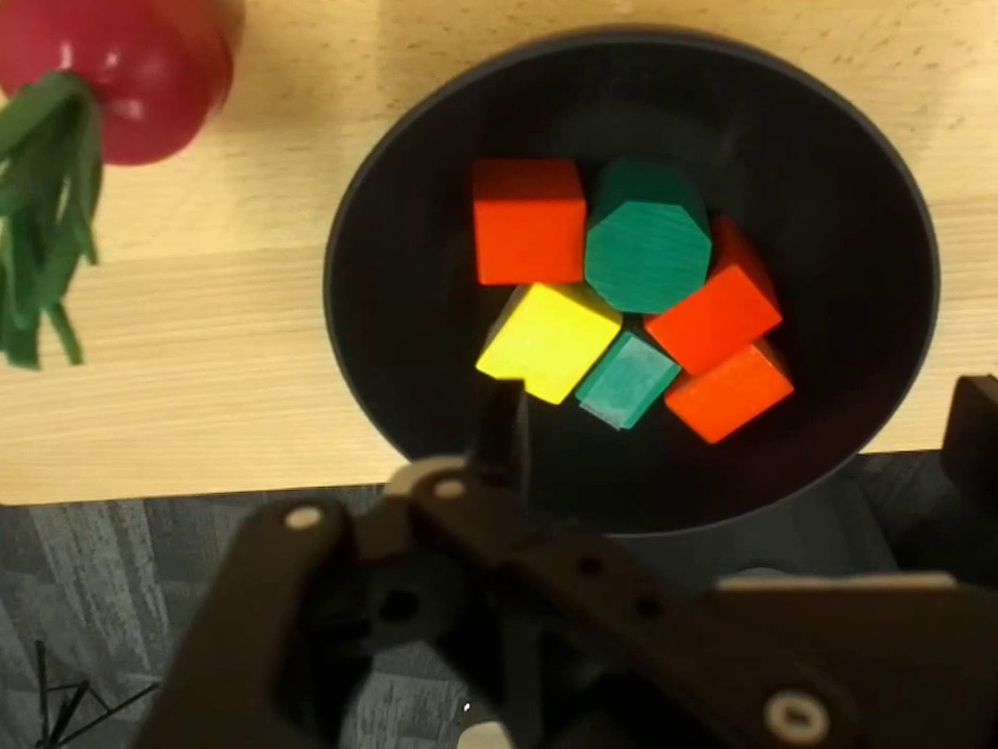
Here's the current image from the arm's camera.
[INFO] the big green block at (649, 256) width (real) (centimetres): 3.6
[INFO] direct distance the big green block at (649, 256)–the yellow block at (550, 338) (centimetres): 4.5
